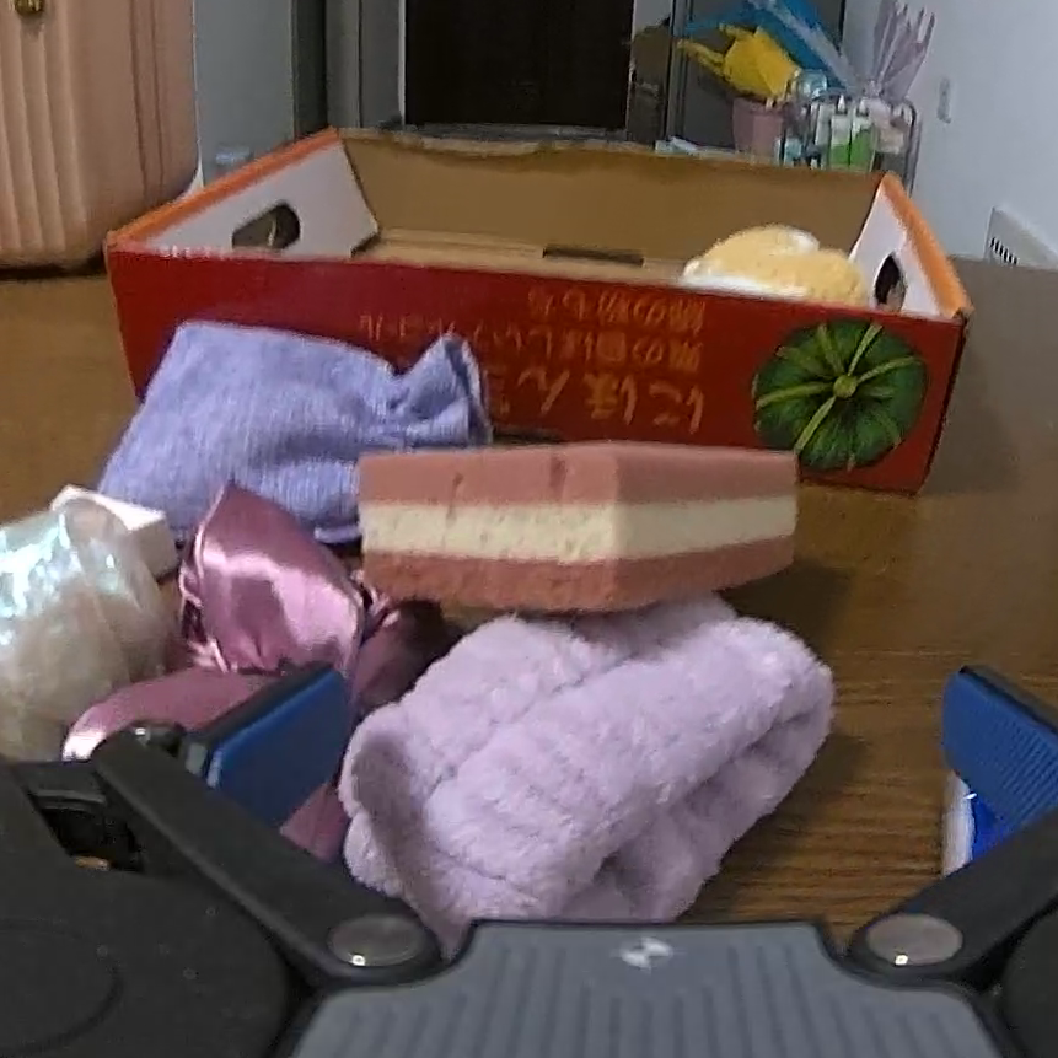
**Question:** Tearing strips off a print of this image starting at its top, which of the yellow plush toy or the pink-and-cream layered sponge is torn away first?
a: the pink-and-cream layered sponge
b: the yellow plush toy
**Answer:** b

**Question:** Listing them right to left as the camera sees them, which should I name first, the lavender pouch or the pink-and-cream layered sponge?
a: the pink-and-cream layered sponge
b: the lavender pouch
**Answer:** a

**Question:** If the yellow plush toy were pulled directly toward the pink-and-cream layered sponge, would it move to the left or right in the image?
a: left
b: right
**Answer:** a

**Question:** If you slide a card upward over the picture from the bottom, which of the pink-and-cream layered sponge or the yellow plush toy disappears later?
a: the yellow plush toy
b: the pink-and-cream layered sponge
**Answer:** a

